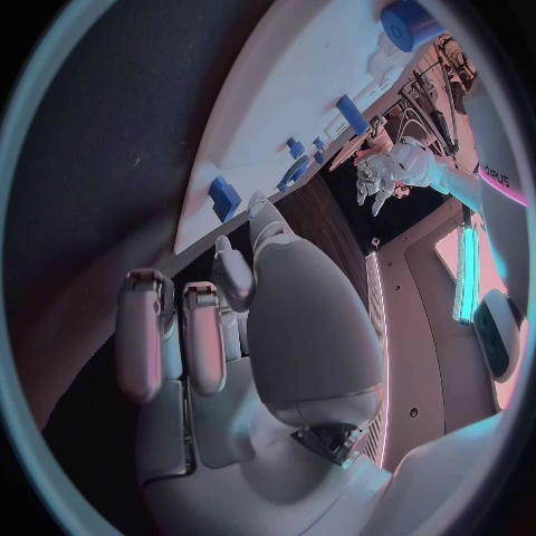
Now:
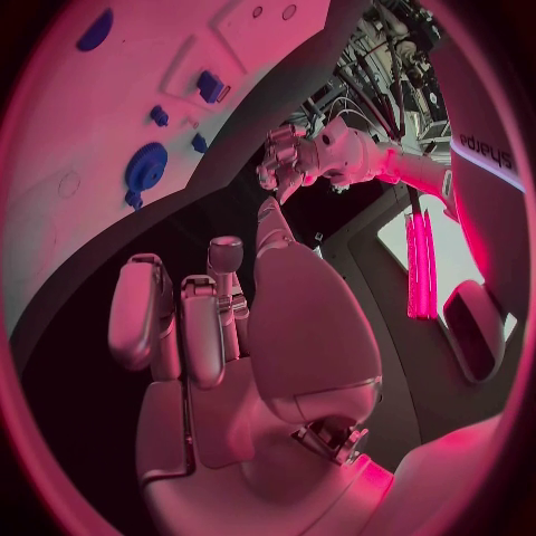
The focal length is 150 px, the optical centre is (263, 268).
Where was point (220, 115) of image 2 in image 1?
[331, 140]
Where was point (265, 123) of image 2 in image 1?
[346, 139]
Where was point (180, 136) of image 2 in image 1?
[313, 152]
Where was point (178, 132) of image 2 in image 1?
[314, 150]
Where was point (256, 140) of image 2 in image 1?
[336, 150]
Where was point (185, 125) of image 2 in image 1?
[318, 147]
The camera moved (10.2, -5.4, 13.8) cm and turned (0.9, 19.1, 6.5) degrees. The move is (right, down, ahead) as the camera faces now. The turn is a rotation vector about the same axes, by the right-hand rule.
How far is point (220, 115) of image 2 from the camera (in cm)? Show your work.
Same point in image 1: (331, 140)
Lens distortion: too large to triangulate
Estimated depth ≈ 19.3 cm
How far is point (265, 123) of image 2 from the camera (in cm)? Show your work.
Same point in image 1: (346, 139)
Lens distortion: too large to triangulate
Estimated depth ≈ 38.0 cm
